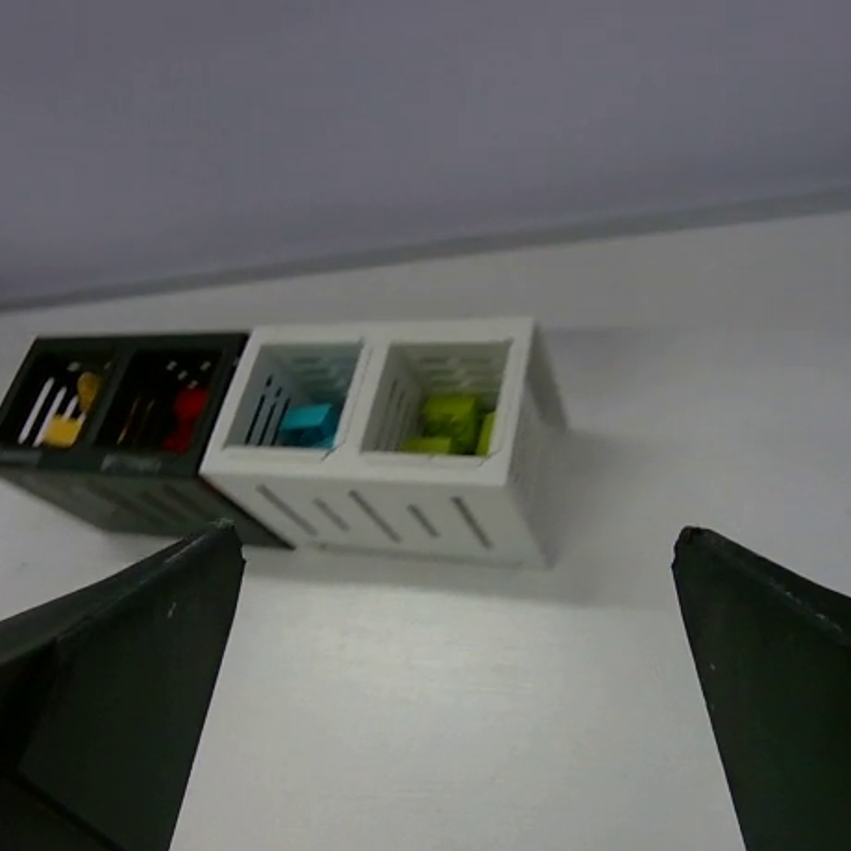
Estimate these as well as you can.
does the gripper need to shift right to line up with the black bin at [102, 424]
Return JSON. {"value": false}
